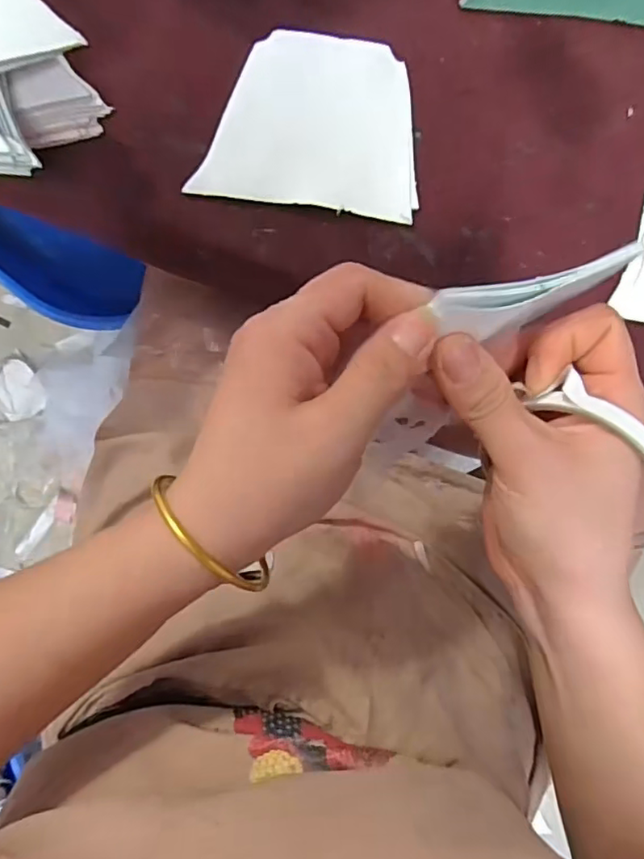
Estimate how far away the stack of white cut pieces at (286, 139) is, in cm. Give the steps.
Edge pixels: (181, 189), (416, 189)
Physical span ≈ 13.0 cm
Span in pixels = 416 - 181 = 235 px
Focal length ≈ 570 px
Depth = focal length · physical span / span in pixels = 570 · 13.0 / 235 = 31.5 cm
